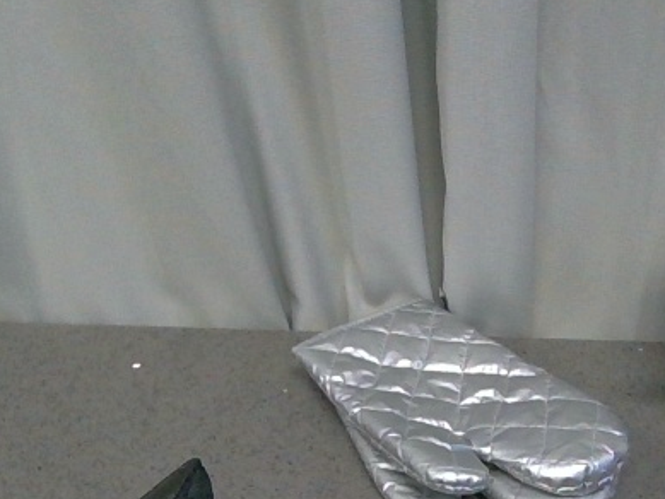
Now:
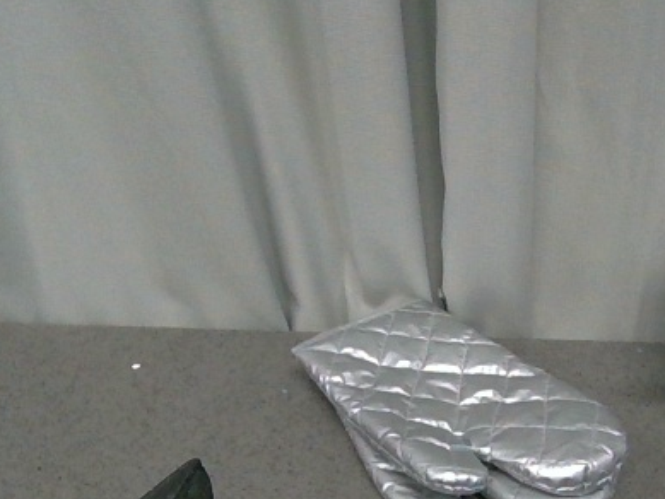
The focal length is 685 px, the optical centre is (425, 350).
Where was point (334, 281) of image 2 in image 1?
[334, 280]
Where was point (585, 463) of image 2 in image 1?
[586, 463]
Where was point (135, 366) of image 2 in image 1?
[136, 365]
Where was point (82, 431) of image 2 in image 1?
[83, 431]
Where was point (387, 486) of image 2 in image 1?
[387, 486]
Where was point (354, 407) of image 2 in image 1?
[355, 407]
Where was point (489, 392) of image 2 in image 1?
[490, 391]
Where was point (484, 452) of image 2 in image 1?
[485, 451]
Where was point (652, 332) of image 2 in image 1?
[653, 331]
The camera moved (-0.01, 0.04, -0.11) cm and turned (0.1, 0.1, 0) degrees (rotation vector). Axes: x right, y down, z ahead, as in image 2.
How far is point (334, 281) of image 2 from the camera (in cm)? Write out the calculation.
Match in image 1: (334, 280)
Lens distortion: small
Corrected for the turn = (334, 280) rotated by (-0.1, -0.1, 0) degrees = (333, 281)
Parallax in x = 333 - 334 = -1 px, too small to triangulate
Depth by eye ~ 67.9 cm
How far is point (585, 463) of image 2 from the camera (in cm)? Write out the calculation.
Match in image 1: (586, 463)
Lens distortion: small
Corrected for the turn = (586, 463) rotated by (-0.1, -0.1, 0) degrees = (585, 464)
Parallax in y = 464 - 463 = 1 px, too small to triangulate
Depth by eye ~ 46.4 cm
